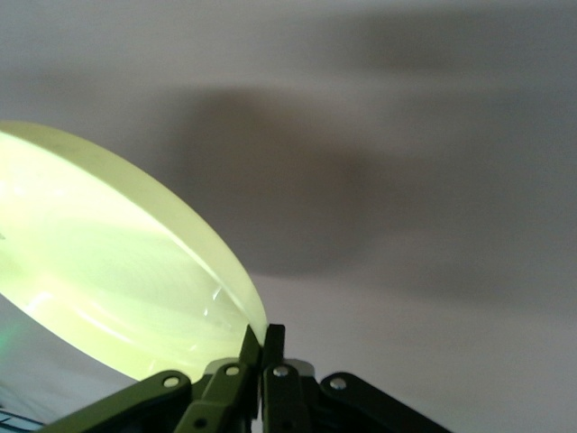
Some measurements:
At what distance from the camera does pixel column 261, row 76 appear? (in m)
0.256 m
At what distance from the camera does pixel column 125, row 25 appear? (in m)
0.265 m
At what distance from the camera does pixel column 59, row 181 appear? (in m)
0.143 m
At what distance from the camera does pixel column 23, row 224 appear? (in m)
0.171 m
